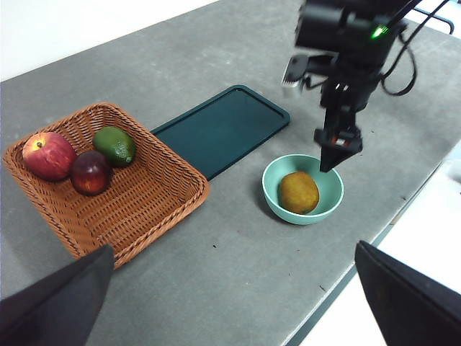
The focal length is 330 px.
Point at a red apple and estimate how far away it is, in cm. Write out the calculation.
Location: (47, 154)
Edges: (39, 177), (56, 133)
Apparent size = √((56 - 39)² + (177 - 133)²) = 47 px
Physical size ≈ 7.3 cm
Distance = focal length · physical size / apparent size = 330 · 7.3 / 47 = 51.3 cm
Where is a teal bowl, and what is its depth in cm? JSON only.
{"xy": [328, 184], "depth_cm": 51.9}
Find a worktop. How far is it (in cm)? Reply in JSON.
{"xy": [245, 267], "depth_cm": 45.8}
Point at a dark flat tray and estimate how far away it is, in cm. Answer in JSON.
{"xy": [222, 129], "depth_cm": 64.0}
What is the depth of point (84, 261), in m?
0.106
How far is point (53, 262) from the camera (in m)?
0.457
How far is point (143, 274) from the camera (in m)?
0.448
